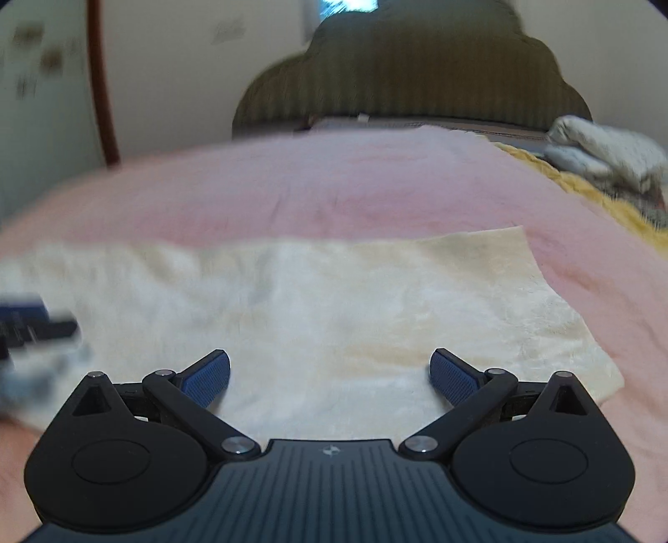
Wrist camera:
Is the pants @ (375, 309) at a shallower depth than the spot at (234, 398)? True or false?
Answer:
false
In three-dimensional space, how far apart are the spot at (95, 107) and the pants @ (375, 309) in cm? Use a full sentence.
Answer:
The estimated distance from the pants @ (375, 309) to the spot at (95, 107) is 199.6 centimeters.
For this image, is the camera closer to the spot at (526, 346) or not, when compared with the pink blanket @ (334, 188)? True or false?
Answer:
true
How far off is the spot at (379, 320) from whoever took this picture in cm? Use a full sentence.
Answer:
The spot at (379, 320) lies at roughly 19.6 centimeters from the camera.
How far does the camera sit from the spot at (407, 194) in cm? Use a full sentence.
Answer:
The range from the camera to the spot at (407, 194) is 37.2 centimeters.
